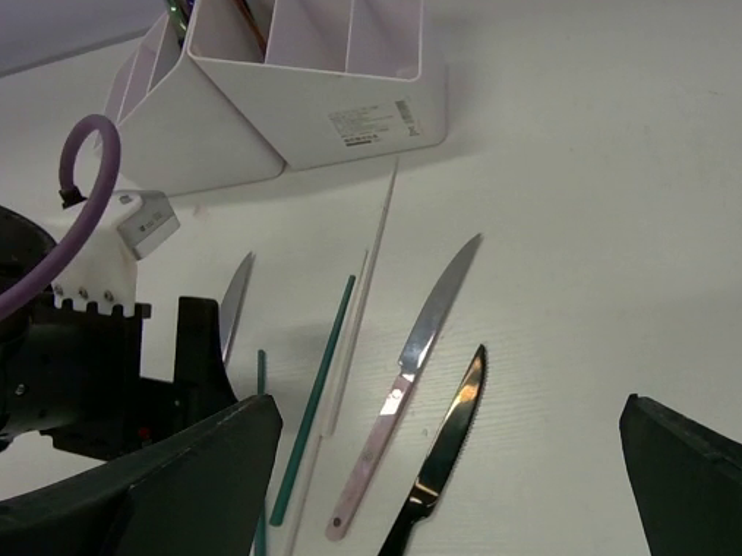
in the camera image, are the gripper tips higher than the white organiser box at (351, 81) no
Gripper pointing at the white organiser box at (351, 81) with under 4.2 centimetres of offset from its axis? no
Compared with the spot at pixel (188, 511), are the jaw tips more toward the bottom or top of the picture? top
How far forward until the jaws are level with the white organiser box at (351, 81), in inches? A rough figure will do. 12 inches
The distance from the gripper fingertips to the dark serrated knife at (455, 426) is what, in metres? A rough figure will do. 0.23 metres
